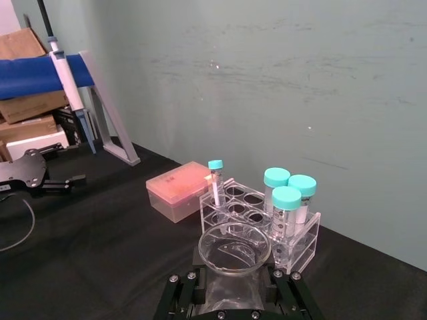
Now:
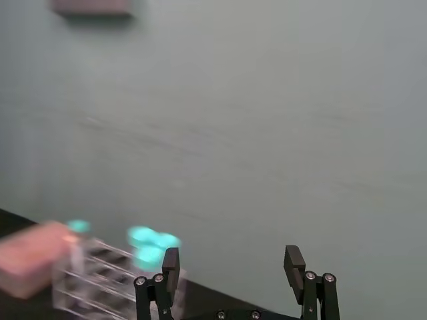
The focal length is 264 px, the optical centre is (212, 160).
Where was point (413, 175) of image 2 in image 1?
out of view
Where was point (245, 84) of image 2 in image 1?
out of view
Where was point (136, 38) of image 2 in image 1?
out of view
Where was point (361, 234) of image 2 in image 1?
out of view
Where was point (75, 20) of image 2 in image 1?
out of view
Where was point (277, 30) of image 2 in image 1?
out of view
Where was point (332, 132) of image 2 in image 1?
out of view
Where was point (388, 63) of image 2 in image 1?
out of view
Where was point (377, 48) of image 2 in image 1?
out of view
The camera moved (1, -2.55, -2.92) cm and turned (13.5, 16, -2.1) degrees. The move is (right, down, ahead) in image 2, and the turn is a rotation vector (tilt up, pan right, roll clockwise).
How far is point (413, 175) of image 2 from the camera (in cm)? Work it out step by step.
In image 1: out of view, so can't triangulate
Depth by eye ≈ 46.3 cm
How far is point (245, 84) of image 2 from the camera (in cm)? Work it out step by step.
In image 1: out of view, so can't triangulate
Depth by eye ≈ 51.9 cm
